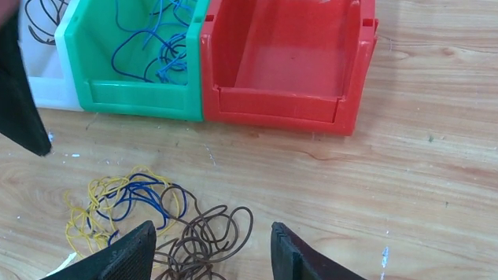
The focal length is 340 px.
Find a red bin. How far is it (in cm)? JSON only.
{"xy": [287, 49], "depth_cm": 32.7}
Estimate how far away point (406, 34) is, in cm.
30.8
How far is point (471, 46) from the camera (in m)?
0.29
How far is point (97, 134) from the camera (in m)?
0.34
